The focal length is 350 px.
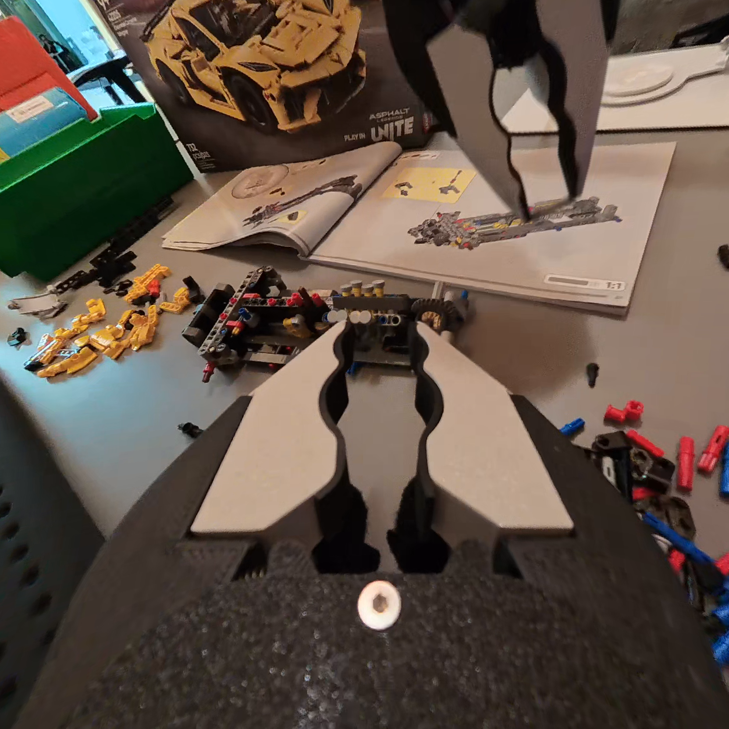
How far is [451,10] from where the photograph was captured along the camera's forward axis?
0.503 feet

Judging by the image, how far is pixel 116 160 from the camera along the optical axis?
503mm

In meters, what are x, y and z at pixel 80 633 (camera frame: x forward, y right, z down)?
(0.053, -0.040, 0.038)

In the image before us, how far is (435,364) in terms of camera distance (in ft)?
0.349

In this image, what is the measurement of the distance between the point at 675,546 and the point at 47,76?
171.8cm

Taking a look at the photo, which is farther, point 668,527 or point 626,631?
point 668,527

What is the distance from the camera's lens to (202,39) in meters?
0.418

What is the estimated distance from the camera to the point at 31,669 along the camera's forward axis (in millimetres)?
168

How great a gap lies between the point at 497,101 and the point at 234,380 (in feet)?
1.492

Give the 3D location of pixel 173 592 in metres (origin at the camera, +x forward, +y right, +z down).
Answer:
(0.057, -0.029, 0.035)

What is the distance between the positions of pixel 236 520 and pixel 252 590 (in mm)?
16

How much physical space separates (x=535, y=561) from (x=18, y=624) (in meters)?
0.251

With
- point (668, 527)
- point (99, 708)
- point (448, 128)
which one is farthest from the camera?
point (448, 128)

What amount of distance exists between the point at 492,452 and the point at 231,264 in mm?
369

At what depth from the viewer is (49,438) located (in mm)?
298

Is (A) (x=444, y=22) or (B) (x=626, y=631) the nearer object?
(B) (x=626, y=631)

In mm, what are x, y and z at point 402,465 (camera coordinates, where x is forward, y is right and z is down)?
(190, 21, 55)

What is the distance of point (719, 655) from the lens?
109mm

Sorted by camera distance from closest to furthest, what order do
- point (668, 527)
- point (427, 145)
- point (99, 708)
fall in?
point (99, 708)
point (668, 527)
point (427, 145)

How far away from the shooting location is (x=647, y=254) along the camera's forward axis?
0.219m

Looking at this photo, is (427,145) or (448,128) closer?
(448,128)

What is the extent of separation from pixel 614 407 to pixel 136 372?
353 mm

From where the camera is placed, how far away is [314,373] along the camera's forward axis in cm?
10.4
